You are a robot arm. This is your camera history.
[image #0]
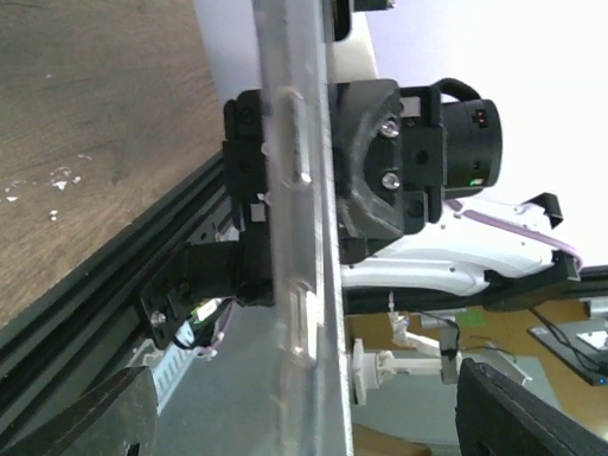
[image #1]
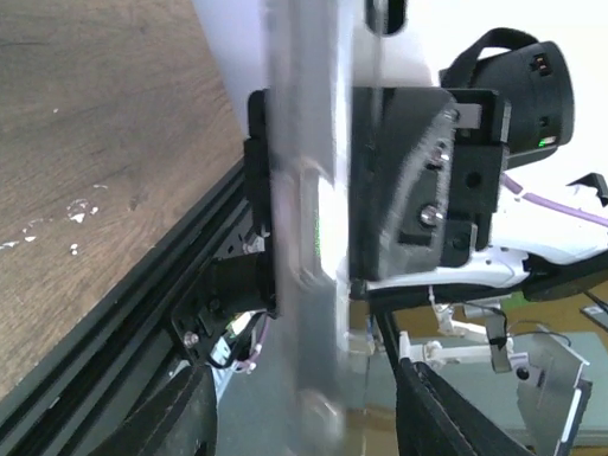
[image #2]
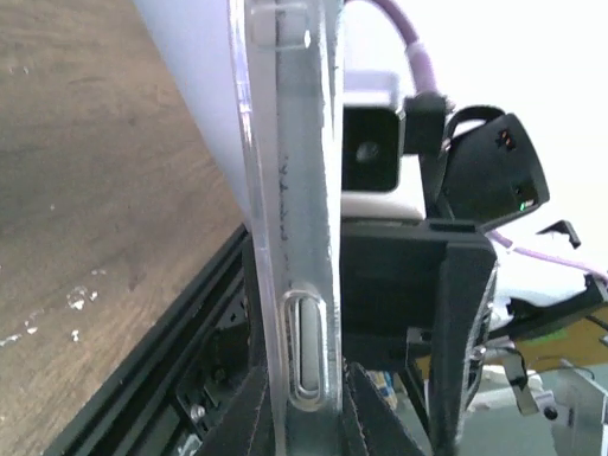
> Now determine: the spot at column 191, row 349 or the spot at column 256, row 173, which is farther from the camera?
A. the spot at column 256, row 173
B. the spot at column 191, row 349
B
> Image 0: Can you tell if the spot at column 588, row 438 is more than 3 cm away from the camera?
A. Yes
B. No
A
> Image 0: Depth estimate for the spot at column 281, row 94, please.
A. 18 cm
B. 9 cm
B
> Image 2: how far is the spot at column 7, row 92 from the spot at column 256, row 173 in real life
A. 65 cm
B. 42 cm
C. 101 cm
B
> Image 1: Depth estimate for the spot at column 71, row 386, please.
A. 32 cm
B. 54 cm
A
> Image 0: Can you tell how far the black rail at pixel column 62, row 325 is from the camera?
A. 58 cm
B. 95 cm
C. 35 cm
C
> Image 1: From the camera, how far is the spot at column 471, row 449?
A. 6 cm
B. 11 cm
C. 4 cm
A
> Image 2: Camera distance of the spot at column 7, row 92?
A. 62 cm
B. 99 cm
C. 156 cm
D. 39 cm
D
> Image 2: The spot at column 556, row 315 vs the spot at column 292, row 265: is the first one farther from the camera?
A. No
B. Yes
B
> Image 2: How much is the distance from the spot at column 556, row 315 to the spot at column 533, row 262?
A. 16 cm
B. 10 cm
B
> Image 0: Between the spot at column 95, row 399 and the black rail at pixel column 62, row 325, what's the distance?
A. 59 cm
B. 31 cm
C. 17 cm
B
